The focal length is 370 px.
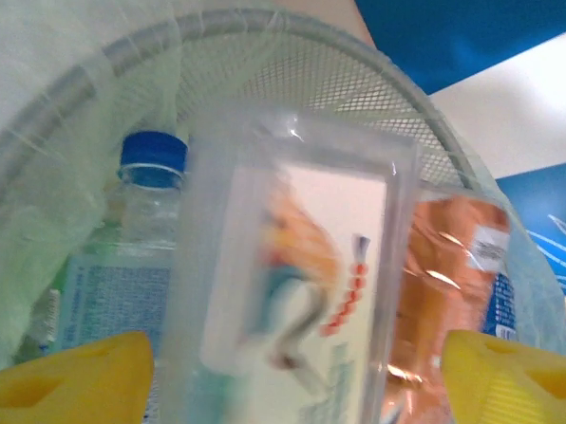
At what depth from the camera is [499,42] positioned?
36.8cm

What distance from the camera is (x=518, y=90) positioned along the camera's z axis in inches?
14.86

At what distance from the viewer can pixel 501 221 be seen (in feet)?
0.40

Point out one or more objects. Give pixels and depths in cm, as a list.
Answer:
- blurred labelled bottle [119,293]: 13.5 cm

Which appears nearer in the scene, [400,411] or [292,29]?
[400,411]

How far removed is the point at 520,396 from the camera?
6.2cm

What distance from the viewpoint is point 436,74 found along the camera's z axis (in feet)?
1.39

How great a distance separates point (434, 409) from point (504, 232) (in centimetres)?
6.3

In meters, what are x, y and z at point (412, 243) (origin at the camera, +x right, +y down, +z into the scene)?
(0.043, 0.010, 0.124)

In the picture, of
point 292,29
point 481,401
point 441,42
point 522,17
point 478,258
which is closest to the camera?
point 481,401

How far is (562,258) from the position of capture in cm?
42.9

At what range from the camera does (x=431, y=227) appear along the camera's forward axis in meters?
0.12

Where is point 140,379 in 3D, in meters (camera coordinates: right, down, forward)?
(-0.034, 0.040, 0.089)

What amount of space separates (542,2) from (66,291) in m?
0.43

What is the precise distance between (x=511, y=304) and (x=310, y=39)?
161mm

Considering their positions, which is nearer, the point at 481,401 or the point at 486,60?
the point at 481,401

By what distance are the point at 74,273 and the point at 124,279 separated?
1.7 centimetres

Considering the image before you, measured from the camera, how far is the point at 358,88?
199 mm
